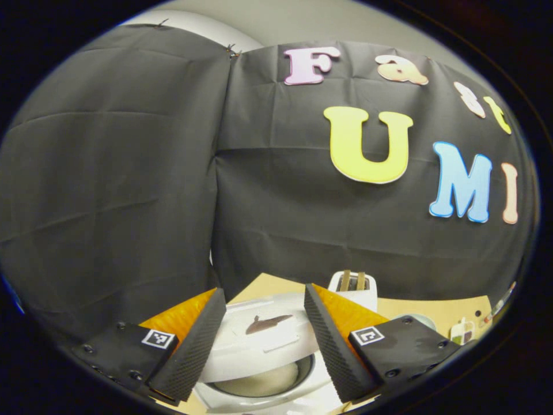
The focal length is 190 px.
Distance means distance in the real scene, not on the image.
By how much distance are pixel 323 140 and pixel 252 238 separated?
573mm

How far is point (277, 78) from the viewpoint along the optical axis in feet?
2.403

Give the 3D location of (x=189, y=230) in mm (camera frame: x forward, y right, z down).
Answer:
(820, -425, 127)

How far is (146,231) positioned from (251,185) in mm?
523

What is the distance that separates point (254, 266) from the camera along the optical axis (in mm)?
850

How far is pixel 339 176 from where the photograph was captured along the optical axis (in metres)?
0.652

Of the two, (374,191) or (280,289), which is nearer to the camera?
(374,191)

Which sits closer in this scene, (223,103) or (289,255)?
(289,255)

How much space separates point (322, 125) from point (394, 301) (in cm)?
85.3

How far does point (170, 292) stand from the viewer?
73.3 cm

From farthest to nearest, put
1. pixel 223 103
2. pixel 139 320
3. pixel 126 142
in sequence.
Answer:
1. pixel 223 103
2. pixel 139 320
3. pixel 126 142

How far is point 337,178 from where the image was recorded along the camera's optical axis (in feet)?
2.154

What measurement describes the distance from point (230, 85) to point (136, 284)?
1.308m

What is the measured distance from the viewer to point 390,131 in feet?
1.756

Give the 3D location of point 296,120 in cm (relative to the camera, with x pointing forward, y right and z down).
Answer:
(71.0, 9.3, -42.6)

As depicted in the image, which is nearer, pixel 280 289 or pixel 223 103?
pixel 280 289

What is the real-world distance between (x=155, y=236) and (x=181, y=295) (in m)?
0.424

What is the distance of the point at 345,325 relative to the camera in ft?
0.266

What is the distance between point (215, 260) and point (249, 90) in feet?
3.615

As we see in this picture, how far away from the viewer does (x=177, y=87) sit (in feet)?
1.944

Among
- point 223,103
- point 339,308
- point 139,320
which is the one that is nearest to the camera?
point 339,308

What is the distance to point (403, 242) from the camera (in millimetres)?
566

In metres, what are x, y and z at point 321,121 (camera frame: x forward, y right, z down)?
(0.662, 0.191, -0.394)
